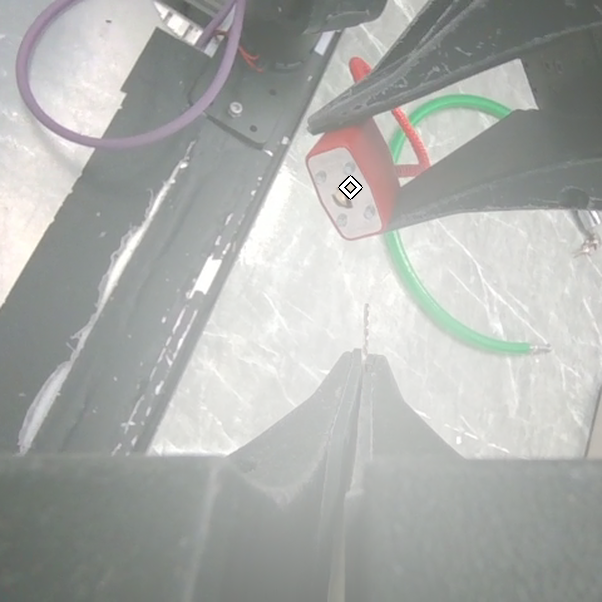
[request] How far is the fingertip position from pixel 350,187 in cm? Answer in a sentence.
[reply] The Euclidean distance from the gripper fingertips to pixel 350,187 is 6.0 cm.
